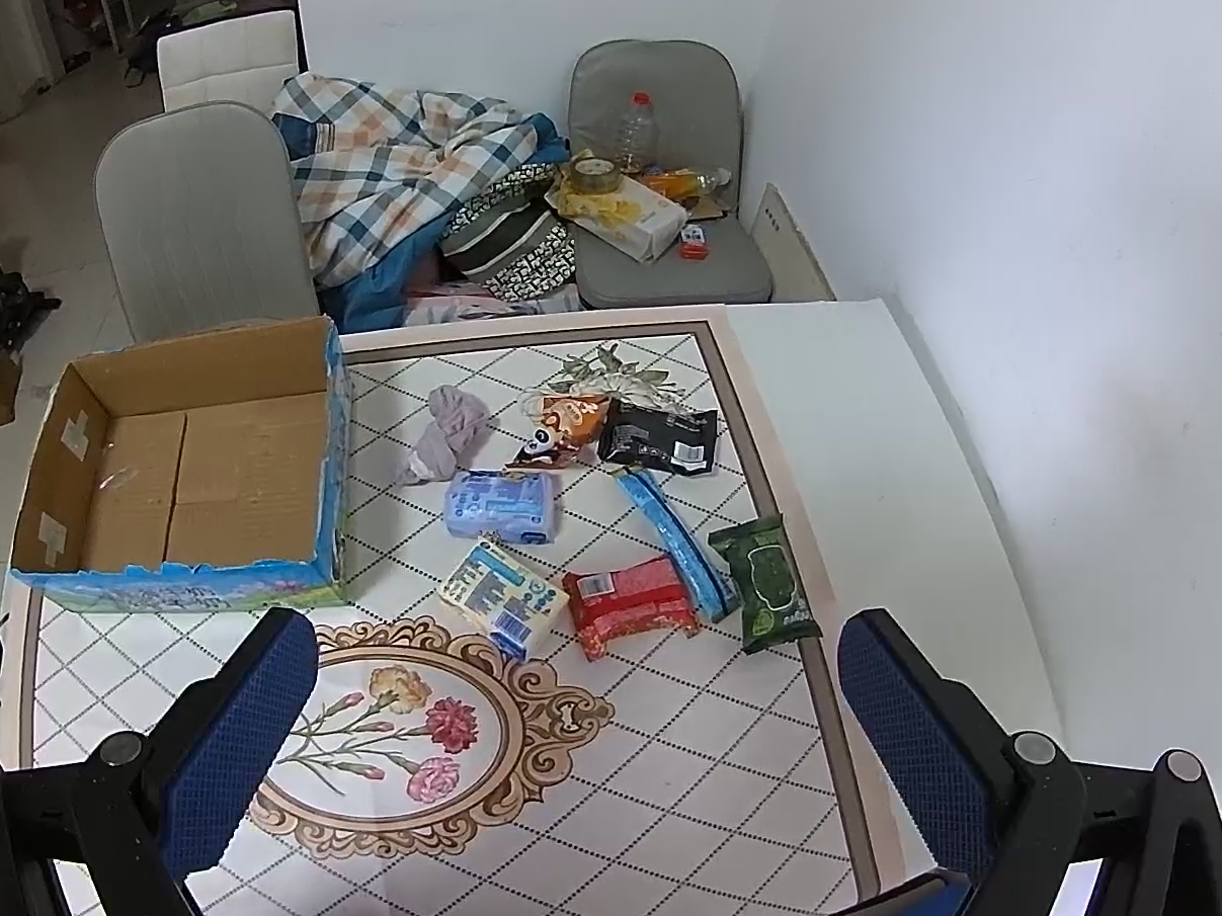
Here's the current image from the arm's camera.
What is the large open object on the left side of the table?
It is an empty cardboard box with a blue, printed outside.
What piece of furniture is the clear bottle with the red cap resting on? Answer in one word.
Chair
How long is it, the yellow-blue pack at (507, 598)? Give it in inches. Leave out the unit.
3.6
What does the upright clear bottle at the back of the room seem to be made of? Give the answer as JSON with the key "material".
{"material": "plastic"}
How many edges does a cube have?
Twelve edges
